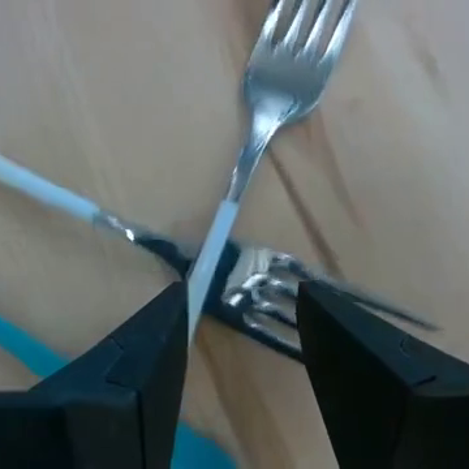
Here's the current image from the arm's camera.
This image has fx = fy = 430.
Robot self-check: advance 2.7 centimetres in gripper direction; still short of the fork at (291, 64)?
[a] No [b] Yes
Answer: b
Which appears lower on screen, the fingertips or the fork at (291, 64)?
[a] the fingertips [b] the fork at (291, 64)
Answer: a
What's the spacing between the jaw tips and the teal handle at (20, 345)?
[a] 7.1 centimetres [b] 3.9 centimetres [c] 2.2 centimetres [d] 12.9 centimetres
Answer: a
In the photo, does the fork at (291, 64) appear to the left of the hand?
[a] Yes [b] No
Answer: b
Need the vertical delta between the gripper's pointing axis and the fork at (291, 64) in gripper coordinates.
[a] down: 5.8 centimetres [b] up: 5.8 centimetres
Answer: b
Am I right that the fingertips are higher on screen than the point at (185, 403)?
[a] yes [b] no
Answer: a
